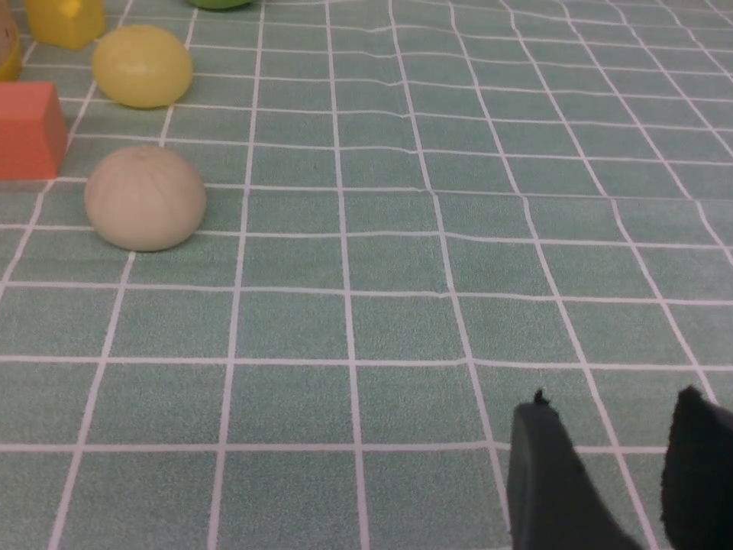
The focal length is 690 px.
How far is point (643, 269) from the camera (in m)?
0.327
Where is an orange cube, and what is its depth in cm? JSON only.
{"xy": [15, 119], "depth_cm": 32.9}
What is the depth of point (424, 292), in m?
0.307
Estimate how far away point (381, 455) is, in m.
0.244
